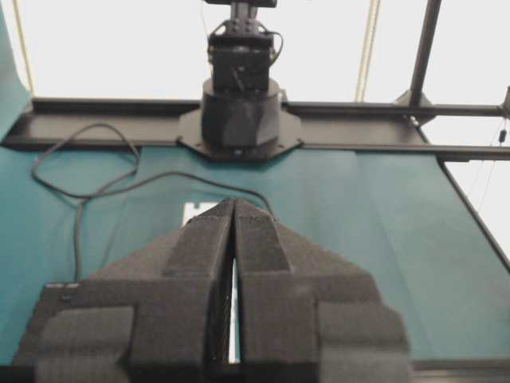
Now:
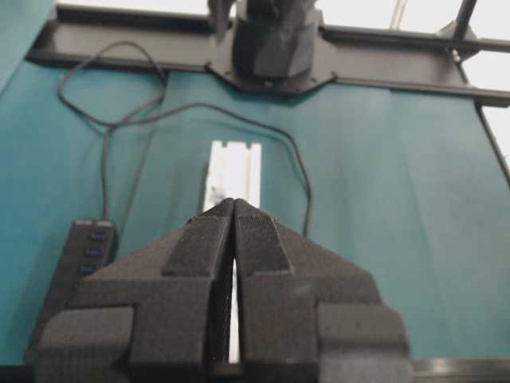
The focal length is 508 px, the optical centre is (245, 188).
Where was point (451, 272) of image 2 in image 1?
[433, 309]
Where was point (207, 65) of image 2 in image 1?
[178, 140]
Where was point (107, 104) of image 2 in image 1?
[80, 180]
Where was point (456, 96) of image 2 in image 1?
[418, 153]
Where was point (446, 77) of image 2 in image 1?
[408, 139]
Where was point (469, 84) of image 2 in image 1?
[430, 143]
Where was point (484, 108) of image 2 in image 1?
[446, 163]
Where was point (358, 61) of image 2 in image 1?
[322, 130]
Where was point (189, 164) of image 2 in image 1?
[163, 227]
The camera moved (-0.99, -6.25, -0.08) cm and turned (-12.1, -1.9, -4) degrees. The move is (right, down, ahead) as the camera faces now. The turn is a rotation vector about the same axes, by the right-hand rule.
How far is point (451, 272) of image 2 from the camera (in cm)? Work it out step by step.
Match in image 1: (433, 309)
Lens distortion: small
With the camera's turn undone = (433, 309) rotated by (12.1, 1.9, 4) degrees = (441, 213)
Shift in y = 213 − 272 = -59 px
Pixels from centre = 213 − 188 = 25 px
Depth = (focal length × move down − pixels from centre × move ahead) / shift = (508 × (-6.25) − 25 × (-0.08)) / (-59) = (-3175 − (-2)) / (-59) = -3173 / (-59) = 53.8 cm
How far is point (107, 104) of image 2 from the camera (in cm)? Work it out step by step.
Match in image 1: (80, 180)
Lens distortion: small
With the camera's turn undone = (80, 180) rotated by (12.1, 1.9, 4) degrees = (99, 60)
Shift in y = 60 − 104 = -44 px
Pixels from centre = 60 − 188 = -128 px
Depth = (focal length × move down − pixels from centre × move ahead) / shift = (508 × (-6.25) − (-128) × (-0.08)) / (-44) = (-3175 − 10.24) / (-44) = -3185.24 / (-44) = 72.4 cm
